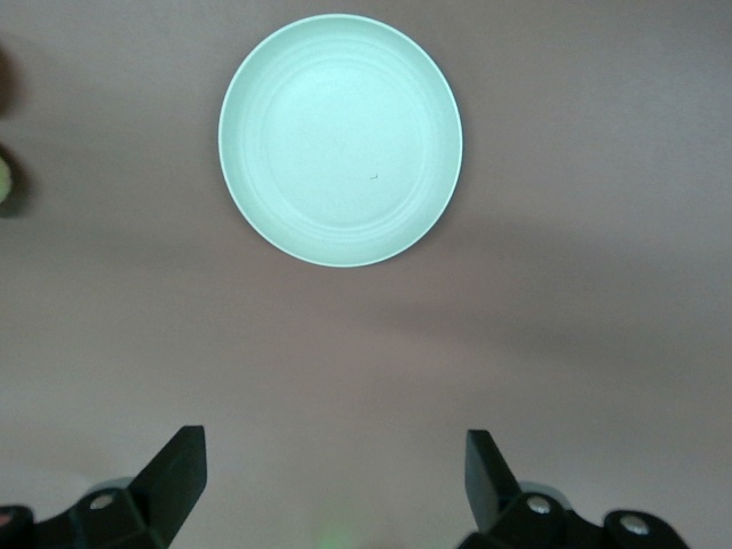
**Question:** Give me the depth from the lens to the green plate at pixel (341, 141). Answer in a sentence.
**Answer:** The camera sees the green plate at pixel (341, 141) at a depth of 16.8 inches.

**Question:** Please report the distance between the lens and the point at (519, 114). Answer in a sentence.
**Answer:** The point at (519, 114) is at a depth of 16.4 inches.

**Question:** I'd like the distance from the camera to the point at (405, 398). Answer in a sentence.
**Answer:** From the lens, the point at (405, 398) is about 20.9 inches away.

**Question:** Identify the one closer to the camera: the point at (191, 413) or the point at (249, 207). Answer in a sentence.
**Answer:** From the camera's viewpoint, the closer of the point at (191, 413) and the point at (249, 207) is the point at (249, 207).

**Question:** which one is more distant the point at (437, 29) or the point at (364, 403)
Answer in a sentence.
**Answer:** Of the point at (437, 29) and the point at (364, 403), the camera is farther from the point at (364, 403).

